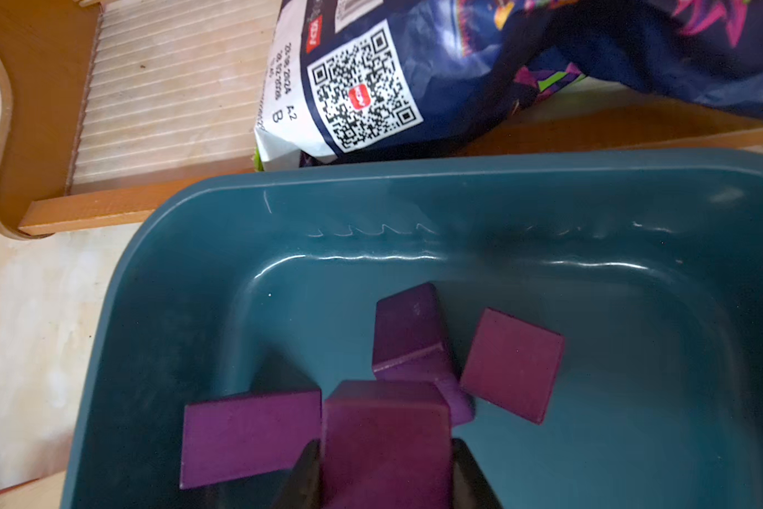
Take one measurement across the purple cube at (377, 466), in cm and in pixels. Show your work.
Real span: about 2.8 cm
Opposite edges: (322, 465), (451, 468)
Span in the image = sqrt((451 - 322)^2 + (468 - 465)^2) = 129 px
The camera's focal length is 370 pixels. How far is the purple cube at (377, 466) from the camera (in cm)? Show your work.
Distance from the camera = focal length * real span / span in the image = 370 * 2.8 / 129 = 8.0 cm
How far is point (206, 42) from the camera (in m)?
0.26
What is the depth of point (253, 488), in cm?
17.8
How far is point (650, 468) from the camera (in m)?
0.14
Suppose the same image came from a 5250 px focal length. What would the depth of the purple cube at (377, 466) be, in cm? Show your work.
Distance from the camera = focal length * real span / span in the image = 5250 * 2.8 / 129 = 114.0 cm
